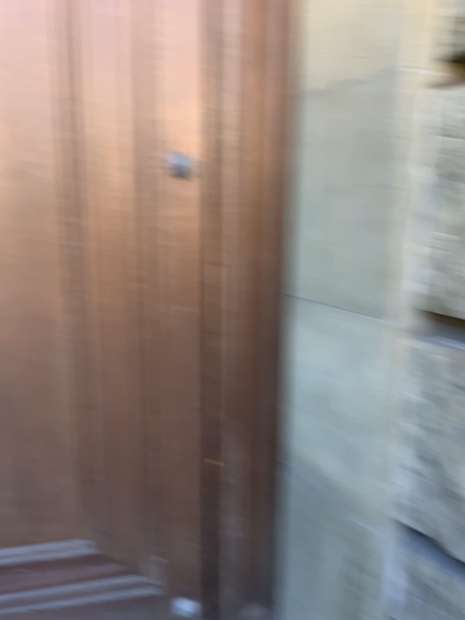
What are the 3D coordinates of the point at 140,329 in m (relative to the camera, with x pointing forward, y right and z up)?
(1.36, -0.24, -0.06)

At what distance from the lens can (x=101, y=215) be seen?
1274 mm

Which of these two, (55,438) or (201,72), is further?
(55,438)

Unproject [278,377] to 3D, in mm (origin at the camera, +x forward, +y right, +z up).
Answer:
(1474, 127, -197)

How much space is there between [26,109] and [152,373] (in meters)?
0.71

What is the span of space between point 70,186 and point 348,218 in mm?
666

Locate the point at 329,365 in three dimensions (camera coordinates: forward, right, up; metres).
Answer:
(1.33, 0.24, -0.15)

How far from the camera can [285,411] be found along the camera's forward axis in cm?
150

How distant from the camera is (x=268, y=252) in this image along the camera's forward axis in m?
1.38

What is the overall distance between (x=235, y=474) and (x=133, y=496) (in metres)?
0.29

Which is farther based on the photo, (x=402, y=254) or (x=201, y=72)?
(x=201, y=72)

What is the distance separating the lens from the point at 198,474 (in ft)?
4.87

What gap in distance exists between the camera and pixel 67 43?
119 centimetres

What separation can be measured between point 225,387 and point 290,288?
1.07ft

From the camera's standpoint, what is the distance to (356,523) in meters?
1.29

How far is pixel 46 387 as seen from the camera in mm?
1340

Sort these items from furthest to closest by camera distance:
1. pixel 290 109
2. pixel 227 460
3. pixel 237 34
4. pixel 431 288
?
pixel 227 460
pixel 290 109
pixel 237 34
pixel 431 288

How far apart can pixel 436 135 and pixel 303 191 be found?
1.29 ft

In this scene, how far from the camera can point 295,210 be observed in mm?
1382

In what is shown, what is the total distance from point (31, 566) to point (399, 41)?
1563 millimetres

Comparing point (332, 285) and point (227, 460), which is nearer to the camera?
point (332, 285)

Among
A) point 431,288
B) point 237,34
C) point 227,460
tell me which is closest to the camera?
point 431,288

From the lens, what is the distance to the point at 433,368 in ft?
3.63
